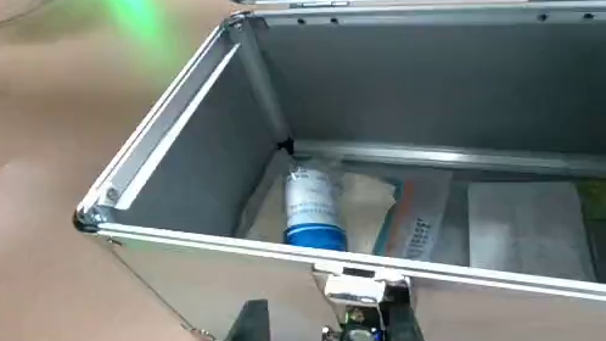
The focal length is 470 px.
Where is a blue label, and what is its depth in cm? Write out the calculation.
Location: (315, 207)
Endpoints: (285, 206), (338, 206)
Size in the image = 338 - 285 = 53 px
Actual size ≈ 3.1 cm
Distance from the camera = focal length × actual size / size in the image = 470 × 3.1 / 53 = 27.5 cm
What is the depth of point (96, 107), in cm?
46.2
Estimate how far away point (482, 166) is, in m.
0.312
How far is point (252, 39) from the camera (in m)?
0.287
